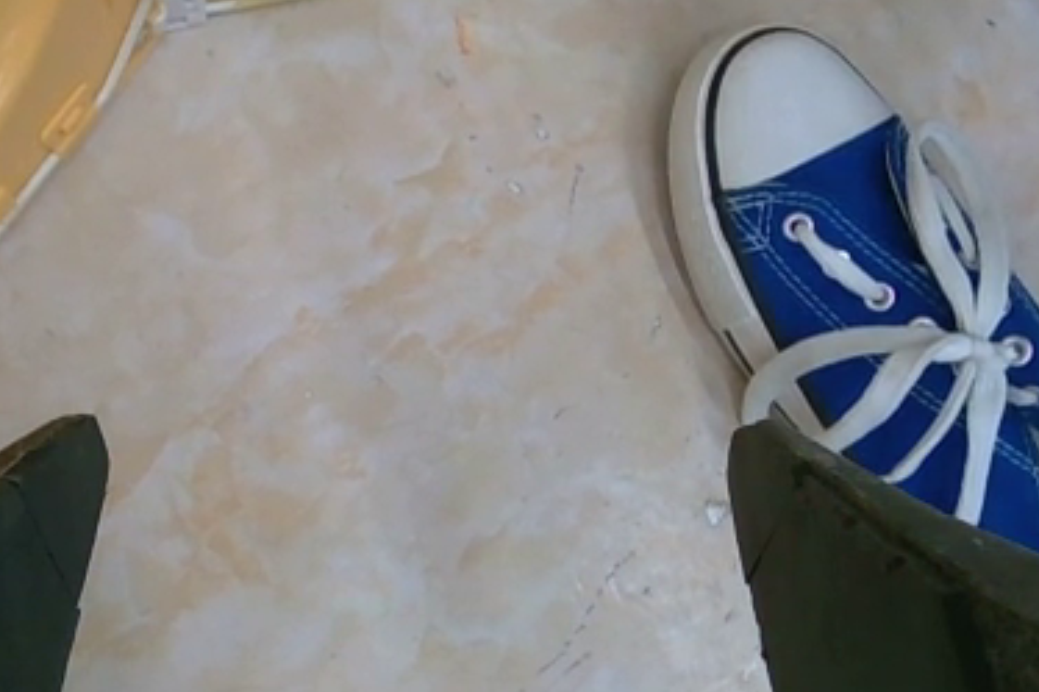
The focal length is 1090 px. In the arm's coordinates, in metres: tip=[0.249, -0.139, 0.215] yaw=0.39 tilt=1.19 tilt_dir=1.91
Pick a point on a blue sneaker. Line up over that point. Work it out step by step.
Blue sneaker: pixel (845, 245)
Where the gripper would land: (340, 574)
Error right in the image ≈ 0.159 m
Error up in the image ≈ 0.102 m
Image right, in the arm's axes = (cos(yaw), sin(yaw)) = (cos(0.39), sin(0.39)) = (0.925, 0.380)
Image up, in the arm's axes = (-sin(yaw), cos(yaw)) = (-0.380, 0.925)
Move = error right * image right + error up * image up = 0.159 * (0.925, 0.380) + 0.102 * (-0.380, 0.925) = (0.108, 0.155) m
New position = tip + move = (0.249, -0.139) + (0.108, 0.155) = (0.357, 0.016) m
Length of the move = sqrt(0.108^2 + 0.155^2) = 0.189 m
Lined up to begin with (within 0.02 m)? 0.189 >= 0.02, so no
